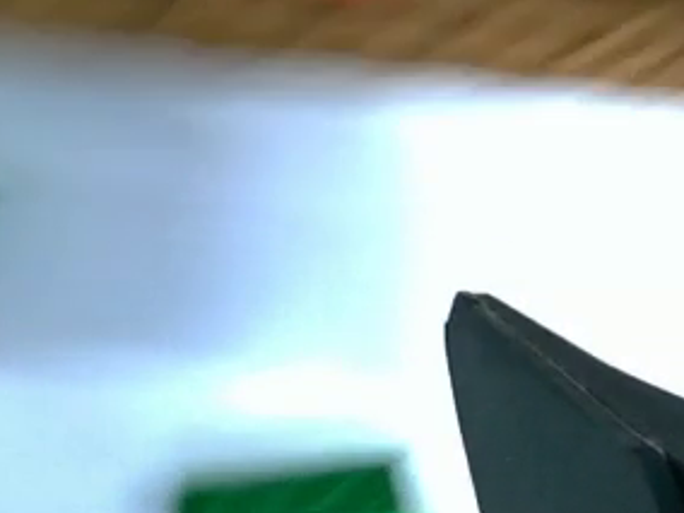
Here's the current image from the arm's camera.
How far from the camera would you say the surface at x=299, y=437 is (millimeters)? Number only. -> 260
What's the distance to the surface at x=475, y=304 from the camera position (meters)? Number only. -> 0.143
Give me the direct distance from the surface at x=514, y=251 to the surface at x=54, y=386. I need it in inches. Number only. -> 4.9
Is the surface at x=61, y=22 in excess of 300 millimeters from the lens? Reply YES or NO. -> NO
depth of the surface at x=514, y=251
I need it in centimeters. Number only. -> 24.7
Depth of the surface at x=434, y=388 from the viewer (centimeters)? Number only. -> 25.8
